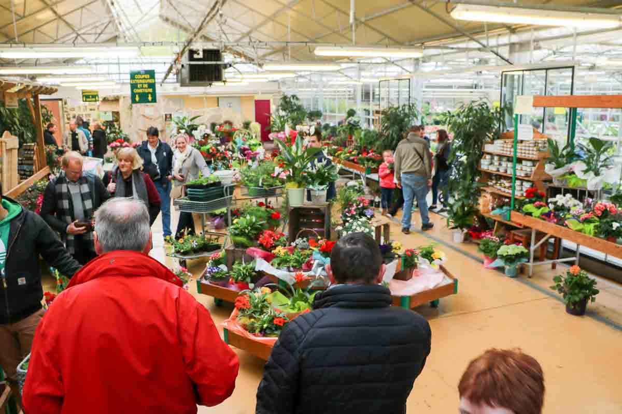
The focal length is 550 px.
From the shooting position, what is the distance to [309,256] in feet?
16.4

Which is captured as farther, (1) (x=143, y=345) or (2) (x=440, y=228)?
(2) (x=440, y=228)

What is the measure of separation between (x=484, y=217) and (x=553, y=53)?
394cm

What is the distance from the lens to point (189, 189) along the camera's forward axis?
656cm

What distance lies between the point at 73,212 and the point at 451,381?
10.5ft

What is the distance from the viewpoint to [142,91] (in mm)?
11977

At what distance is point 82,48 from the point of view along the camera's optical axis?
7.60 metres

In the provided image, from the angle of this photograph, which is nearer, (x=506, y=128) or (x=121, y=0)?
(x=506, y=128)

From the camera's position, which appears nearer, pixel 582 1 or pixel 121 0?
pixel 582 1

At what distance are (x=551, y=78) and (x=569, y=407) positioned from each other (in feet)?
29.7

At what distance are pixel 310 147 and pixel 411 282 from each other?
1.80m

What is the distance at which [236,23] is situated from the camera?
46.2 feet

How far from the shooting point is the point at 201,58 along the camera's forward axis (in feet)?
35.8

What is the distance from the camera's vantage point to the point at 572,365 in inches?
161

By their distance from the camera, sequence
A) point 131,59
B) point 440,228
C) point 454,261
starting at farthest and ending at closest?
point 131,59, point 440,228, point 454,261

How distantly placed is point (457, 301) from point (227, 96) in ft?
65.6

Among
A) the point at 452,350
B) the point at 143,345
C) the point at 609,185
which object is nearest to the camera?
the point at 143,345

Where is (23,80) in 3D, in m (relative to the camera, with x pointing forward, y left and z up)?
(5.85, 3.05, 1.34)

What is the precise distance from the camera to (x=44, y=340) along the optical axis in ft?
5.49

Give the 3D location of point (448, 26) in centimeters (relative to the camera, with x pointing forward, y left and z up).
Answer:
(930, -232, 305)

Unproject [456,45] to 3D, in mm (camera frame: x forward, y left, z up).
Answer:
(11234, -2970, 3298)

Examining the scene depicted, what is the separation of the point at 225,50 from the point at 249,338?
9994 mm

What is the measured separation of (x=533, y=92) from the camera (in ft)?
31.0
